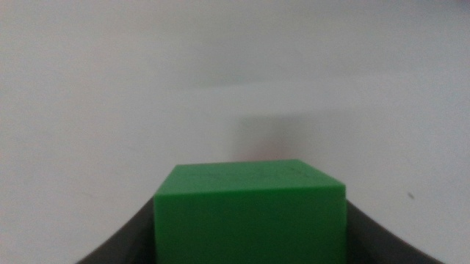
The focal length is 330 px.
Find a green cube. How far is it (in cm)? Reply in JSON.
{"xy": [255, 212], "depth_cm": 9.3}
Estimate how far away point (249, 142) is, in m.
0.26
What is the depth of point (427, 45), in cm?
29.9
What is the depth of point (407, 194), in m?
0.28
